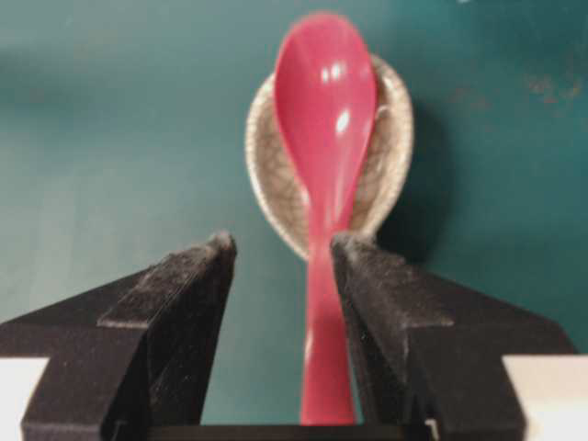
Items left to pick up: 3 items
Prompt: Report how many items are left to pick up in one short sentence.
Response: There are 3 items left to pick up.

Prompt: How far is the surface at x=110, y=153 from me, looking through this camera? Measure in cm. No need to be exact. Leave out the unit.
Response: 27

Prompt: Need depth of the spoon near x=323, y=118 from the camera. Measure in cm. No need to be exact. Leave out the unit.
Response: 24

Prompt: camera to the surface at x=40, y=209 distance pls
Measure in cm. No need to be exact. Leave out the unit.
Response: 27

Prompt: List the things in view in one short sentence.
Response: There is a pinkish-red spoon, a beige oval object beneath it, a teal surface and black gripper fingers.

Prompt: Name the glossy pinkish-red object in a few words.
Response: A pinkish-red spoon.

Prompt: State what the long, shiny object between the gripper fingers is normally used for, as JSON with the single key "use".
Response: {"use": "scooping, stirring or eating food"}

